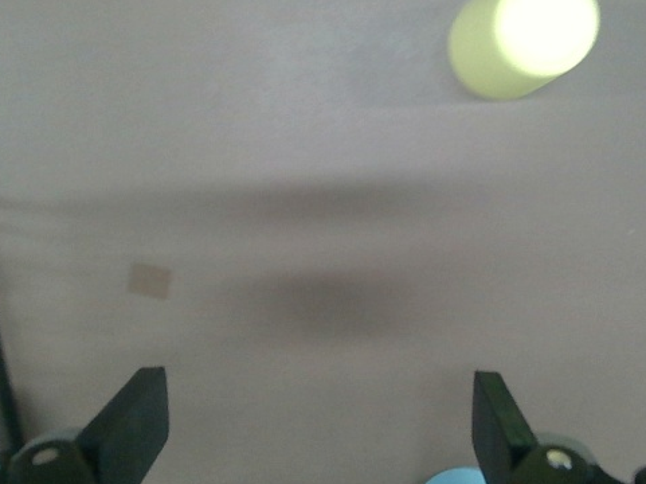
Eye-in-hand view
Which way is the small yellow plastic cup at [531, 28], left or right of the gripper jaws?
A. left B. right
B. right
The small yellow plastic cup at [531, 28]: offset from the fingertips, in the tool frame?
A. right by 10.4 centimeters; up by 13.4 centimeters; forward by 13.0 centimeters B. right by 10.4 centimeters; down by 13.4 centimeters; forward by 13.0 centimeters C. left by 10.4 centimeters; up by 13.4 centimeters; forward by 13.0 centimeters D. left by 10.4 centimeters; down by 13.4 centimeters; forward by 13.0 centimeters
A. right by 10.4 centimeters; up by 13.4 centimeters; forward by 13.0 centimeters
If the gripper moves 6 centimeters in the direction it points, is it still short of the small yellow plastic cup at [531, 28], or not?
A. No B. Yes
B. Yes
